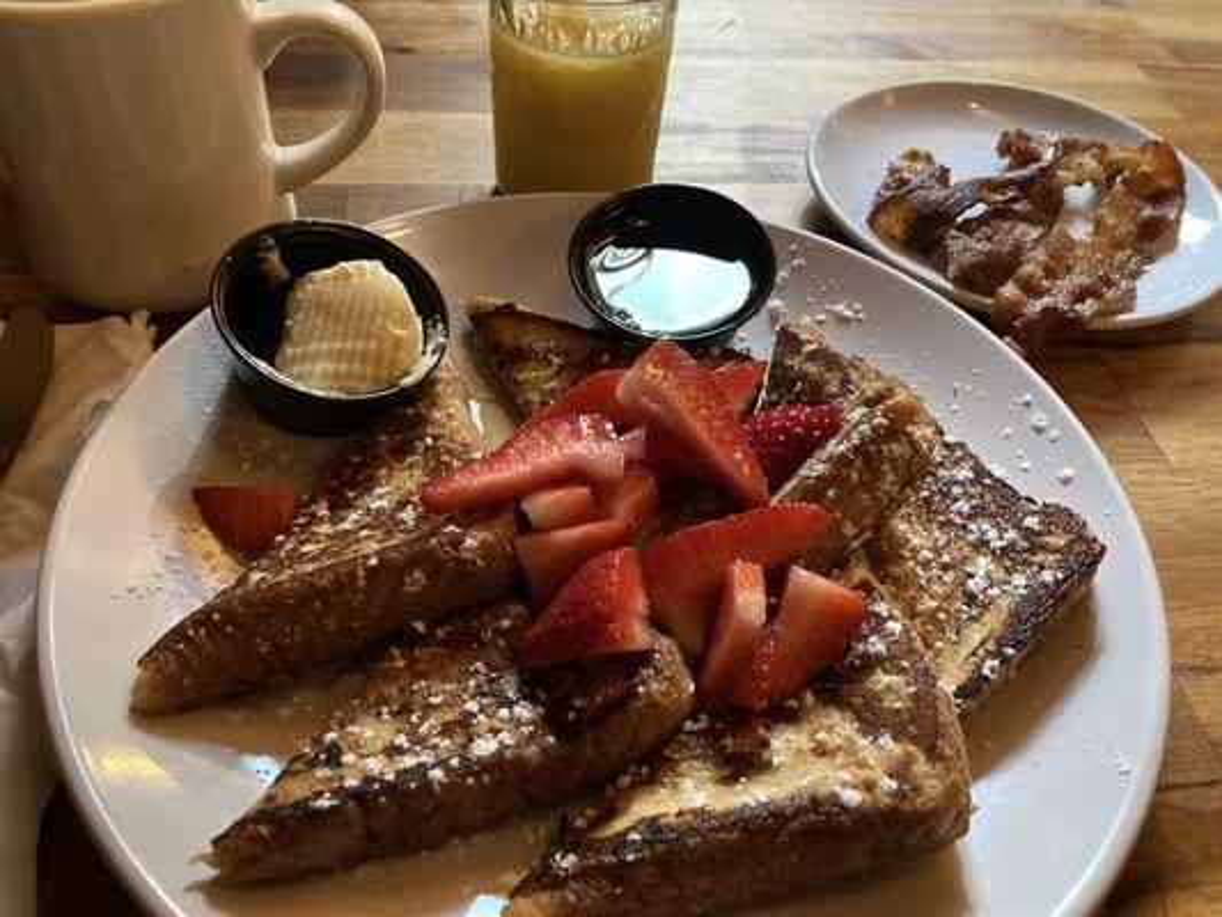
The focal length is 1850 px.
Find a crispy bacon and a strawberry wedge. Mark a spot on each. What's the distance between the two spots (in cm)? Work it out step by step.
Crispy bacon: pixel (1028, 230), depth ≈ 62.4 cm
Strawberry wedge: pixel (530, 464), depth ≈ 48.1 cm
Offset across the image ≈ 17.9 cm
Depth offset = 62.4 − 48.1 = 14.3 cm
Total distance = √(offset across the image² + depth offset²) = √(17.9² + 14.3²) = 22.9 cm
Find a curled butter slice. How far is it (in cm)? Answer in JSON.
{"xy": [349, 328], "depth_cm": 50.9}
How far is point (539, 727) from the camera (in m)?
0.440
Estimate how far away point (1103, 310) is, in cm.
59.6
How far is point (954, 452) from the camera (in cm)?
52.2
